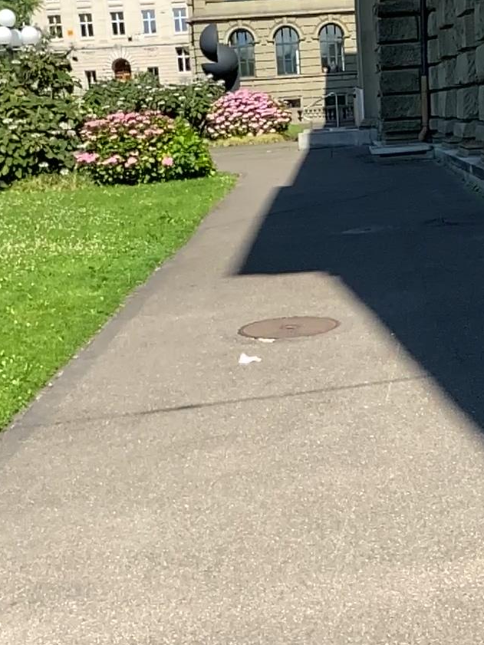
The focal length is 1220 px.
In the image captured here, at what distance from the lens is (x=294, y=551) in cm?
405

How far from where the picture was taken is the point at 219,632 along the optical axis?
3.50 m

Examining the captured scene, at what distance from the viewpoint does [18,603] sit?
3.87 metres

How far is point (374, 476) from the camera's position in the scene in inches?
184
